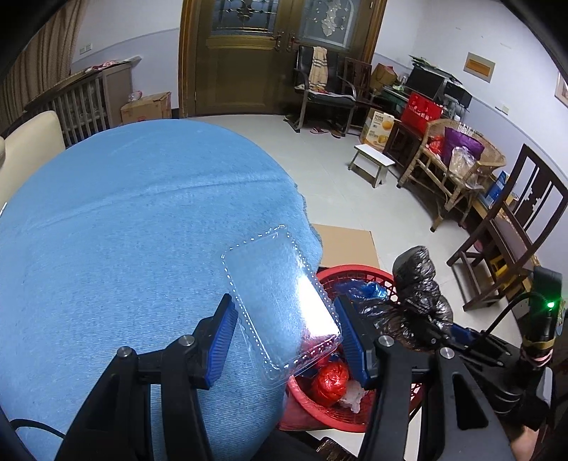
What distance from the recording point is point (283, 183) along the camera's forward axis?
34.4 centimetres

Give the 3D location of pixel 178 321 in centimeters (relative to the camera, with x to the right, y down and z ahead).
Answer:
(-10.0, 7.5, 18.3)

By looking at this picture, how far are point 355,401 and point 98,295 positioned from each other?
0.363 m

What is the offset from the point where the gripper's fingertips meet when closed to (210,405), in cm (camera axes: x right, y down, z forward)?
(-6.1, 10.3, 0.8)

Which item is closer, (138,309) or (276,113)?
(138,309)

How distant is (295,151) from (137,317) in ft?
5.893

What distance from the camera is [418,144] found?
136.8cm

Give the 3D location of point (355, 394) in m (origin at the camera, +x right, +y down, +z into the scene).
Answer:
(0.106, 0.222, 0.249)

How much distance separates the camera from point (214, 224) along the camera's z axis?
0.880 ft

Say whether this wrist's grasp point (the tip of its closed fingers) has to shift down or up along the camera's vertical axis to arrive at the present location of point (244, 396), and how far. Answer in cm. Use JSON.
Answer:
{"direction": "down", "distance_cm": 9.5}

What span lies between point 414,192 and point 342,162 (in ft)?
2.319

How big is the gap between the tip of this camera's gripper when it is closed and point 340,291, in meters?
0.210

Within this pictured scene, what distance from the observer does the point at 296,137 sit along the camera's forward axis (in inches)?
76.74

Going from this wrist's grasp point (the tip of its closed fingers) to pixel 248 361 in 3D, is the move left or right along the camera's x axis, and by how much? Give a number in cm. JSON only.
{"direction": "left", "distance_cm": 3.0}

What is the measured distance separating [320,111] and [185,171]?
259.4 centimetres

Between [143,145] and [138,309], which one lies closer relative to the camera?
[138,309]

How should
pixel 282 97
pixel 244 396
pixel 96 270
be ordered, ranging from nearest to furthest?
1. pixel 244 396
2. pixel 96 270
3. pixel 282 97

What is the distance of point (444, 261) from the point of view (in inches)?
46.07

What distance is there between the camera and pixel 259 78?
1958mm

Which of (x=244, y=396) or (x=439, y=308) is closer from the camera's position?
(x=244, y=396)

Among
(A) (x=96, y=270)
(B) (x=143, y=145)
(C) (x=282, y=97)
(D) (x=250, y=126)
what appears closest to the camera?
(A) (x=96, y=270)

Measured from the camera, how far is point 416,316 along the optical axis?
17.7 centimetres

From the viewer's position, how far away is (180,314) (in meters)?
0.188

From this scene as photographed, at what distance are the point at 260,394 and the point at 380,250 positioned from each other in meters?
1.153

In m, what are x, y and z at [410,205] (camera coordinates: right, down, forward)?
(1.015, -0.304, 1.504)

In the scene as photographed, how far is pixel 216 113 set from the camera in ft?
7.127

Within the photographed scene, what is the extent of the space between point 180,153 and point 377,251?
108.9cm
